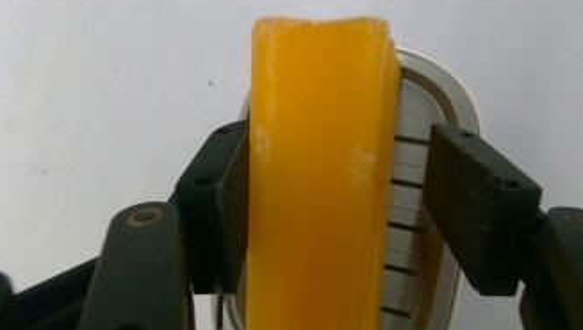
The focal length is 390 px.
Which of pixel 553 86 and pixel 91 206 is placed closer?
pixel 553 86

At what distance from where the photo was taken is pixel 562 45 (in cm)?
16.4

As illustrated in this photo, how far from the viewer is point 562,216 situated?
2.84 inches

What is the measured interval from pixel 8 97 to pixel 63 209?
68 mm

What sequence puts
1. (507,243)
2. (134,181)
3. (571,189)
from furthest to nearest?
(134,181) > (571,189) > (507,243)

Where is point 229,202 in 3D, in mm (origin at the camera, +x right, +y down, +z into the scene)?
(-13, 8, 83)

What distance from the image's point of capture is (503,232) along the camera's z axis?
0.253ft

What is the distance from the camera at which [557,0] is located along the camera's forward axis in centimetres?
16.4

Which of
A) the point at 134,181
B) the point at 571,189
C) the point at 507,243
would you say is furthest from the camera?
the point at 134,181

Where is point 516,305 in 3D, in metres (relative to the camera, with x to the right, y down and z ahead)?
(0.103, 0.065, 0.171)

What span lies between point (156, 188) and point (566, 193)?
0.640 feet

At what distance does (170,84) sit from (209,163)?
0.409ft

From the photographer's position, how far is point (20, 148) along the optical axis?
0.21 meters

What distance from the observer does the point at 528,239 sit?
0.251ft

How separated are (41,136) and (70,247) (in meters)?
0.06

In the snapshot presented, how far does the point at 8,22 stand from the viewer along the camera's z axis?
21.4cm

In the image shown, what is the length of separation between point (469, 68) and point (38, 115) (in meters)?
0.22

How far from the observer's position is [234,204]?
0.285 feet

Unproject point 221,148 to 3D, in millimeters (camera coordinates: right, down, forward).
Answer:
(-17, -4, 95)

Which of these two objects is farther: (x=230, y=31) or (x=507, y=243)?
(x=230, y=31)

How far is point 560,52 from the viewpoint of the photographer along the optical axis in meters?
0.16
